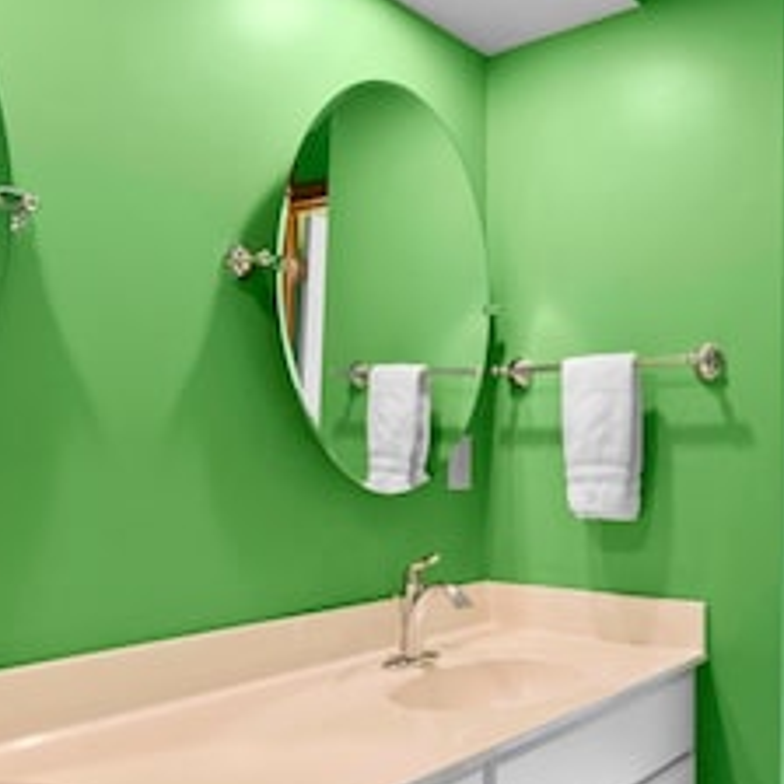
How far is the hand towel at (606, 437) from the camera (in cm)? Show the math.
Edge pixels: (604, 353), (603, 522)
Physical size ≈ 34.2 cm
Size in pixels = √((604 − 603)² + (522 − 353)²) = 169 px
Focal length ≈ 900 px
Depth = focal length × physical size ÷ size in pixels = 900 × 34.2 ÷ 169 = 182.1 cm
